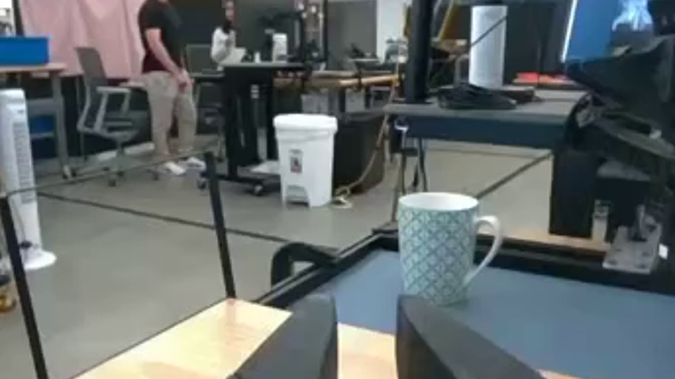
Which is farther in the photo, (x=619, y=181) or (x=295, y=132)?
(x=295, y=132)

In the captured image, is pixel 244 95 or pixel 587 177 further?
pixel 244 95

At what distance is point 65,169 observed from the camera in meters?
4.882

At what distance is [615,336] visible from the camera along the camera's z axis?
0.605 meters

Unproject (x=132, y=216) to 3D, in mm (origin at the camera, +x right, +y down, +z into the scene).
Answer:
(-1351, 182, 4119)

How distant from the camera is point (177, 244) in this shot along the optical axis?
3.561m

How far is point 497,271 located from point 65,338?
2.124m

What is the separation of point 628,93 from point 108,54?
491.3 cm

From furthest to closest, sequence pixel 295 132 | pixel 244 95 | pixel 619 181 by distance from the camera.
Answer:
pixel 244 95
pixel 295 132
pixel 619 181

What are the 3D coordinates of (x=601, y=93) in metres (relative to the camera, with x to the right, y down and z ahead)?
(0.255, -0.093, 0.628)

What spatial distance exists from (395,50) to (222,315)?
527.0 cm

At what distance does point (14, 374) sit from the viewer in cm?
215.2

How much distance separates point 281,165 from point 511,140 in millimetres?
3133

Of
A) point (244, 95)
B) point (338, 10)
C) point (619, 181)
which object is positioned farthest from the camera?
point (338, 10)

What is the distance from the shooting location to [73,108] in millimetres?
4991

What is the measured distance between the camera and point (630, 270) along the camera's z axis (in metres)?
0.734

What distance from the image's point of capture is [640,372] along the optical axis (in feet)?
1.765

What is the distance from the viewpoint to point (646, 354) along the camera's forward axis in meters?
0.570

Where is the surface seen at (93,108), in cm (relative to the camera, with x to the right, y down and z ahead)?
(-193.4, -63.4, 495.7)

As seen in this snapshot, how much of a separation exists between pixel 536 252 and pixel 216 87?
4.594 meters

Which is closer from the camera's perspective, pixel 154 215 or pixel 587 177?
pixel 587 177

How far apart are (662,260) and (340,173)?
12.084 ft

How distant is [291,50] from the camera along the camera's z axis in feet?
15.236
